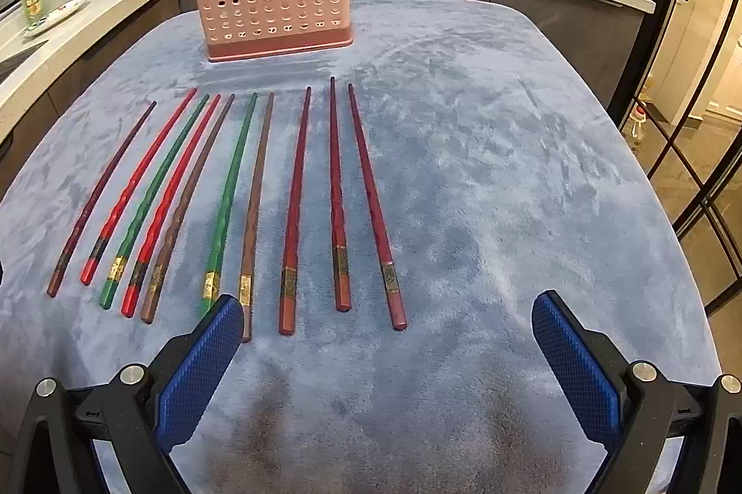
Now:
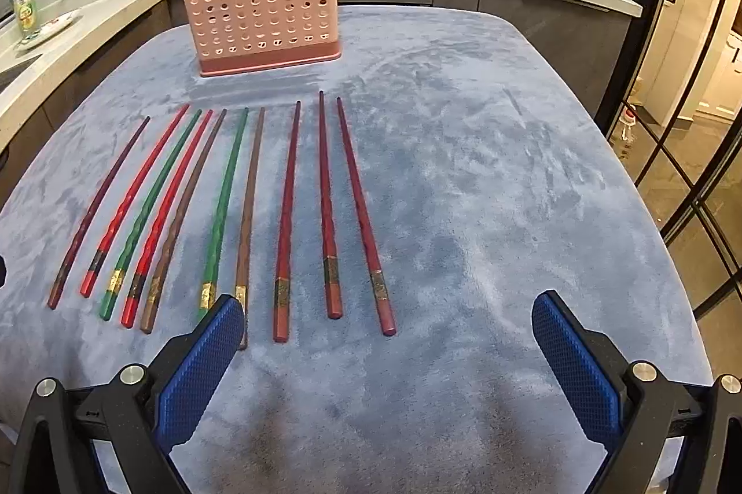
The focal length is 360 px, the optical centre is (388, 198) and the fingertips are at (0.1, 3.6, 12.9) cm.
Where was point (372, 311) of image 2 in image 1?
[382, 304]
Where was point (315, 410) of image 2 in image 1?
[320, 406]
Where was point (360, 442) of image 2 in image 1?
[366, 440]
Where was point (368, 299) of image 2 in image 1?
[378, 291]
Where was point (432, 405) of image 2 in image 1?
[442, 403]
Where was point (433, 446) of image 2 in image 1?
[443, 446]
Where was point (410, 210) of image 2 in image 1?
[423, 199]
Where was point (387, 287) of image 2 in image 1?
[398, 279]
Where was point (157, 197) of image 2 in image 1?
[162, 183]
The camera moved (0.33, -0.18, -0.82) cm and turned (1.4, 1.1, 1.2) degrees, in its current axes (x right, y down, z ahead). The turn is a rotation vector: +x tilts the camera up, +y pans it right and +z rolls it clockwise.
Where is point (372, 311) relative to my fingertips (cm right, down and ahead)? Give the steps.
Match in image 1: (382, 304)
Lens distortion: small
Corrected for the turn = (382, 304) rotated by (-1.4, -1.1, -1.2) degrees = (377, 314)
Disparity in x = 377 - 372 = 5 px, too small to triangulate
Estimated depth ≈ 19.9 cm
Right of the camera ≈ -0.9 cm
Down from the camera ≈ 6.5 cm
From the fingertips = (right, down, depth) - fingertips = (-0.9, 6.5, 19.9) - (0.1, 3.6, 12.9) = (-1.0, 2.9, 7.0) cm
If I closed now, would that point be between the fingertips? no
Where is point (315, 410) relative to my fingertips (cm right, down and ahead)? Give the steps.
Match in image 1: (320, 406)
Lens distortion: too large to triangulate
Estimated depth ≈ 15.7 cm
Right of the camera ≈ -3.8 cm
Down from the camera ≈ 10.8 cm
From the fingertips = (right, down, depth) - fingertips = (-3.8, 10.8, 15.7) - (0.1, 3.6, 12.9) = (-3.9, 7.2, 2.8) cm
If I closed now, would that point be between the fingertips? no
